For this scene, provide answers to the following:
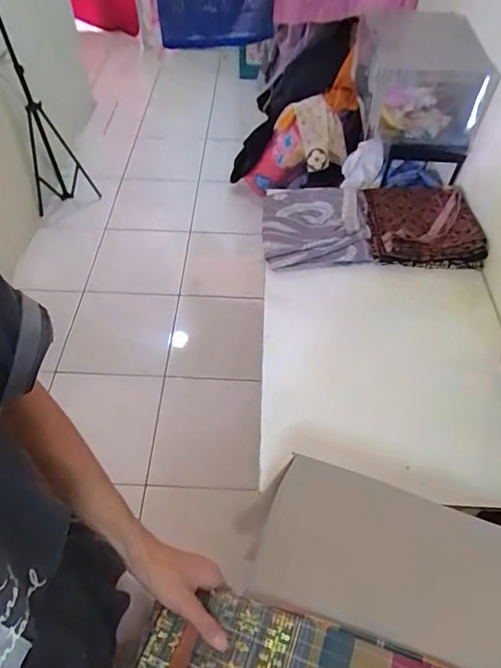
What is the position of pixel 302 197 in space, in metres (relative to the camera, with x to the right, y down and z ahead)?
(0.132, -0.345, 1.199)

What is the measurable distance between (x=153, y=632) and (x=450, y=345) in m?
0.739

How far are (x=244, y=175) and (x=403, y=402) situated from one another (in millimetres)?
1789

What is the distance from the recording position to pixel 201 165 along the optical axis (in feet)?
8.403

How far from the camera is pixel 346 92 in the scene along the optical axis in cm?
188.4

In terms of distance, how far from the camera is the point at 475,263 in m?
1.081

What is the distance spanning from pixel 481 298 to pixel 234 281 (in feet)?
4.255

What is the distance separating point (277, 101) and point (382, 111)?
1030 millimetres

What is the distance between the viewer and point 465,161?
3.800 feet

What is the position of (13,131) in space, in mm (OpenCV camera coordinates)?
(-973, -829, 1936)

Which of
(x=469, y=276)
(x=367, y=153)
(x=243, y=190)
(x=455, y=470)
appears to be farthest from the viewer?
(x=243, y=190)

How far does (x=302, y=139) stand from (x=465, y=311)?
1.359m

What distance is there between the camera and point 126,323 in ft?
6.665

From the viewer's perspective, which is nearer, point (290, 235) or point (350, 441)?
point (350, 441)

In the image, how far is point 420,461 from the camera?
0.850m

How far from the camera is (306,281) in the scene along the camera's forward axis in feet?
3.570

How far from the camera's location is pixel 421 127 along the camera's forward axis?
1173mm

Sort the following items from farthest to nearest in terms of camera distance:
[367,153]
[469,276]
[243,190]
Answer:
[243,190], [367,153], [469,276]

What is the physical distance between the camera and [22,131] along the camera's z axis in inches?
77.47

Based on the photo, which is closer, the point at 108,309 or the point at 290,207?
the point at 290,207

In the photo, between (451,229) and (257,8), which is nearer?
(451,229)

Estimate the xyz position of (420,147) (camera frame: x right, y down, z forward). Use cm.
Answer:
(42.8, -47.0, 119.5)

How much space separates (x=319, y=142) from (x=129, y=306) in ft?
3.575
